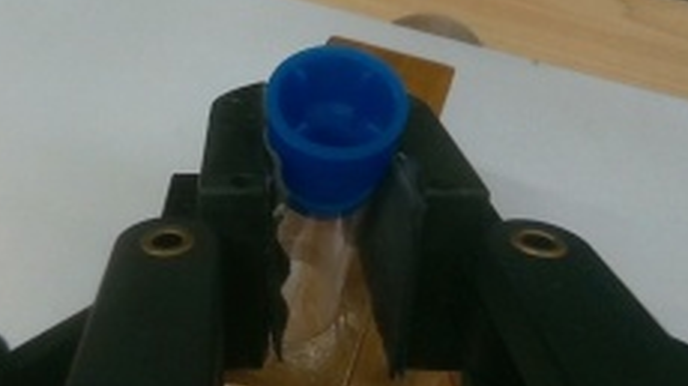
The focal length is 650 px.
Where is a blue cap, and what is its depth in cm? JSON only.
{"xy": [336, 121], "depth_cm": 9.2}
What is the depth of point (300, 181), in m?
0.086
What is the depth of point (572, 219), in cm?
23.4
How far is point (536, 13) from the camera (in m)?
0.339
